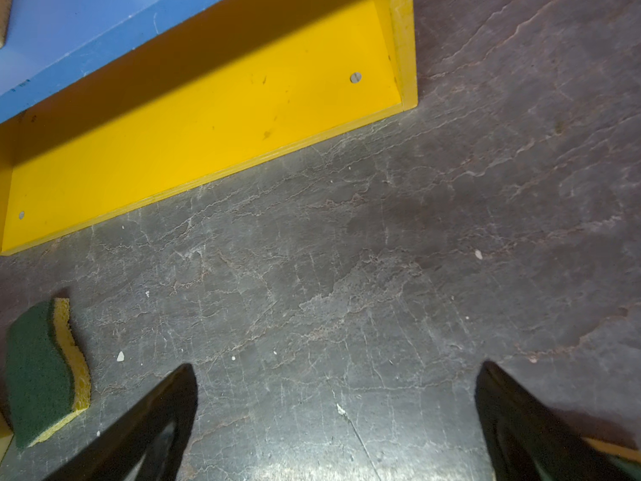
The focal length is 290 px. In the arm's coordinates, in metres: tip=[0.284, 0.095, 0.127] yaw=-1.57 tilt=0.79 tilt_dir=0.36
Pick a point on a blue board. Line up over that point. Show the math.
Blue board: pixel (83, 16)
Going straight down, the gripper lands at: (388, 343)
Gap right in the image ≈ -0.120 m
Gap up in the image ≈ 0.150 m
Image right, in the arm's axes = (cos(yaw), sin(yaw)) = (cos(-1.57), sin(-1.57)) = (0.001, -1.000)
Image up, in the arm's axes = (-sin(yaw), cos(yaw)) = (1.000, 0.001)
Move = gap right × image right + gap up × image up = -0.120 × (0.001, -1.000) + 0.150 × (1.000, 0.001) = (0.150, 0.120) m
Target = tip + move = (0.284, 0.095) + (0.150, 0.120) = (0.434, 0.215) m
Distance to move = √(0.150² + 0.120²) = 0.192 m
Lined up already (within 0.02 m)? 0.192 ≥ 0.02, so no
